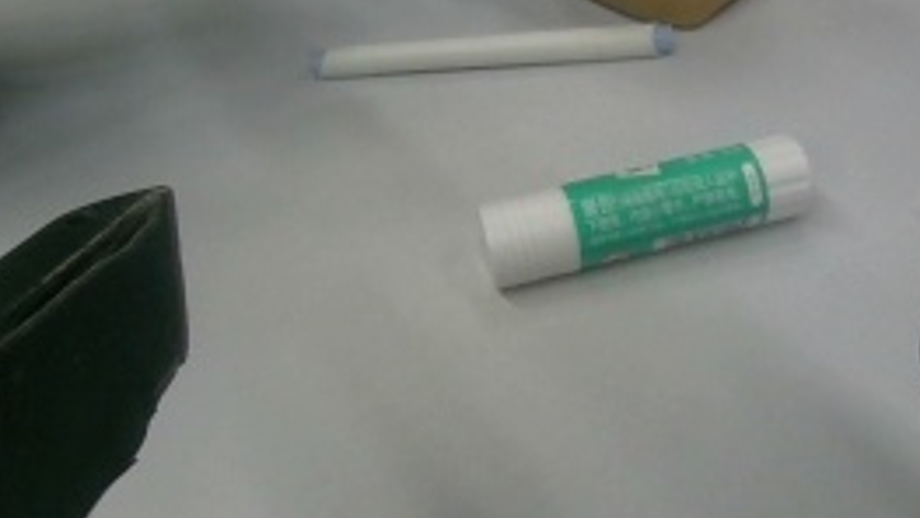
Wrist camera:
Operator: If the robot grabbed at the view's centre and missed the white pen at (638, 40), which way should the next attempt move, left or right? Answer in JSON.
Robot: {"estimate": "right"}
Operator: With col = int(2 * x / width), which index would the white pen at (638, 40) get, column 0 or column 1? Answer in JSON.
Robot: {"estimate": "column 1"}
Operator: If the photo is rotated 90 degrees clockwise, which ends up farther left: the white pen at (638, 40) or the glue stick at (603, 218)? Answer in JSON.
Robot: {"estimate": "the glue stick"}
